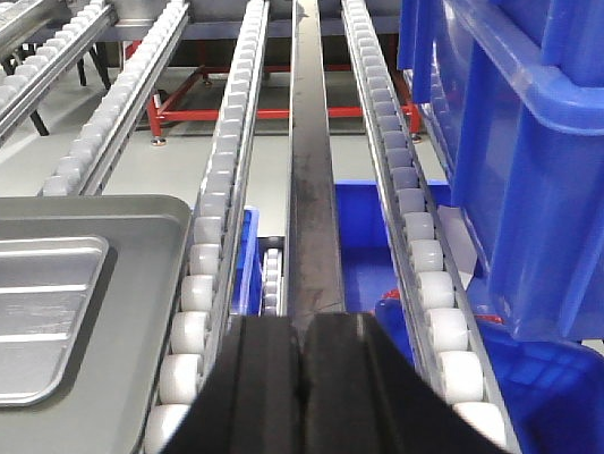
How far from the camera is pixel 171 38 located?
861mm

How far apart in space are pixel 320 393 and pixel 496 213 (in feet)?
1.04

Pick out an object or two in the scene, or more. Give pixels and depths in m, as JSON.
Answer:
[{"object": "silver tray", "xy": [13, 309], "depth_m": 0.380}, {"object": "grey tray", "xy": [150, 321], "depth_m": 0.349}]

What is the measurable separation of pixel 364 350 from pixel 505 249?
10.70 inches

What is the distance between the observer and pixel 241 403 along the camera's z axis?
0.280 ft

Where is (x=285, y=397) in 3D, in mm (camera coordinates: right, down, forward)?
(-3, 26, 86)

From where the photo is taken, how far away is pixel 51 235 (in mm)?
438

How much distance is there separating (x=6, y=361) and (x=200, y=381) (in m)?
0.12

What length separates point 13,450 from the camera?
0.29m

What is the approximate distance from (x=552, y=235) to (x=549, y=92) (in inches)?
3.41

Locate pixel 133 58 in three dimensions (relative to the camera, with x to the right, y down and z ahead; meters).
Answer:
(-0.239, -0.239, 0.784)

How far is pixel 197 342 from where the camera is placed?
36.5cm

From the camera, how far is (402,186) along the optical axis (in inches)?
18.58

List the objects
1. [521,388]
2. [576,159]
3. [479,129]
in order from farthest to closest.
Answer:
[521,388]
[479,129]
[576,159]

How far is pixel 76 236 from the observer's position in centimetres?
43.8

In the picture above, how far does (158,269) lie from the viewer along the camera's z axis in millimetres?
401

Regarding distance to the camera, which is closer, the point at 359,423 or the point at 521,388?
the point at 359,423

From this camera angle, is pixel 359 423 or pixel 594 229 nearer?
pixel 359 423
